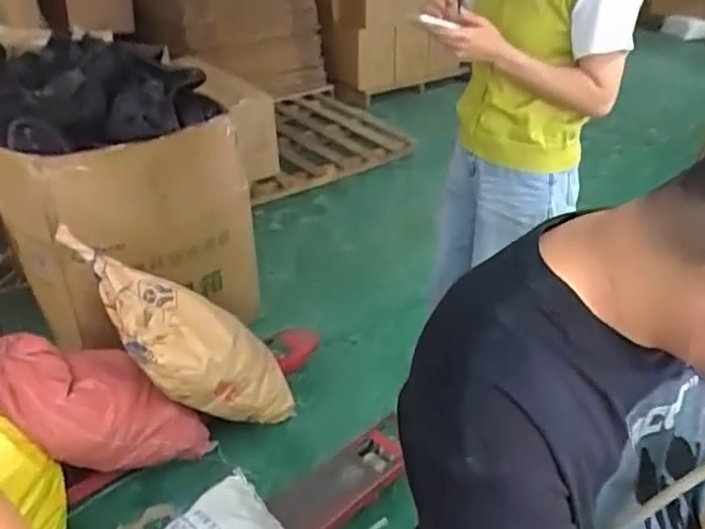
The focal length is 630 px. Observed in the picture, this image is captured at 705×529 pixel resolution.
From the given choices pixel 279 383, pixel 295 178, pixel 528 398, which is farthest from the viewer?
pixel 295 178

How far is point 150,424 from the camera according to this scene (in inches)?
60.44

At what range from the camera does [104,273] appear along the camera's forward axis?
4.954ft

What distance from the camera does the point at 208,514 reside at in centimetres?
136.8

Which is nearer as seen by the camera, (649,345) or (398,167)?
(649,345)

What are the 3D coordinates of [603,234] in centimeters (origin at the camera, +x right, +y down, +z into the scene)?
(25.1, -3.0, 60.9)

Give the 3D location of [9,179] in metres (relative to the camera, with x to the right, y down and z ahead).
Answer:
(-0.837, -0.209, 1.594)

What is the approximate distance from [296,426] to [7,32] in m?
1.86

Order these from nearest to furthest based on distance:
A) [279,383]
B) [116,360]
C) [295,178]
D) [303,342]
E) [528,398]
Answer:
1. [528,398]
2. [116,360]
3. [279,383]
4. [303,342]
5. [295,178]

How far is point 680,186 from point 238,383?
4.194 feet

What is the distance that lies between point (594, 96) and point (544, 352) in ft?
2.83

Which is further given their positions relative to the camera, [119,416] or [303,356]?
[303,356]

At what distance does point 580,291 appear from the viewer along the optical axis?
59.3 centimetres

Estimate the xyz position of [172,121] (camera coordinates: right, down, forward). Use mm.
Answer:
(-473, -377, 1690)

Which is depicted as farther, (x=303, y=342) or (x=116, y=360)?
(x=303, y=342)

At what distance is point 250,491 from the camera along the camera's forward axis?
4.849ft

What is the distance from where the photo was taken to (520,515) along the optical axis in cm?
55.0

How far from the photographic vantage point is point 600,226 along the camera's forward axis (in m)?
0.62

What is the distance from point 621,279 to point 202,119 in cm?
134.4

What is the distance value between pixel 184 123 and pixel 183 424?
2.546 ft

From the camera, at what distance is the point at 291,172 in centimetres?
272.0

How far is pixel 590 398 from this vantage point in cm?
58.6

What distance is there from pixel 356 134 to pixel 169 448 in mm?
1792
